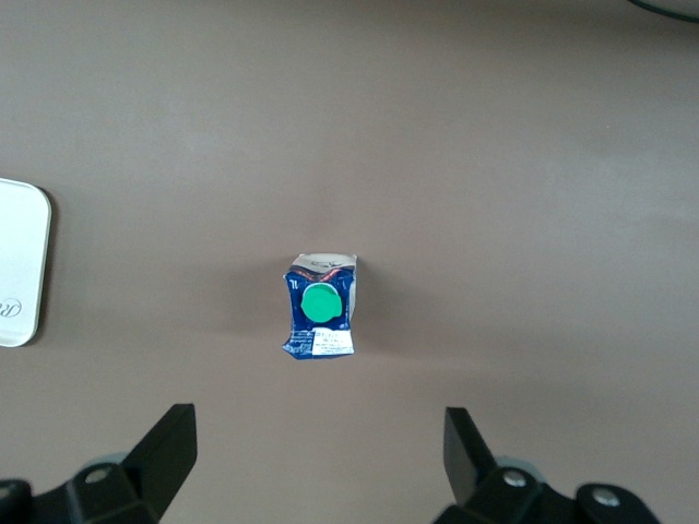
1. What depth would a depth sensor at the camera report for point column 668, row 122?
54 centimeters
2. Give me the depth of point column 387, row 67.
53 centimeters
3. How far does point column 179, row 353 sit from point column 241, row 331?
9 centimeters
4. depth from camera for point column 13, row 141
54 centimeters
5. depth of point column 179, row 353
57 centimeters
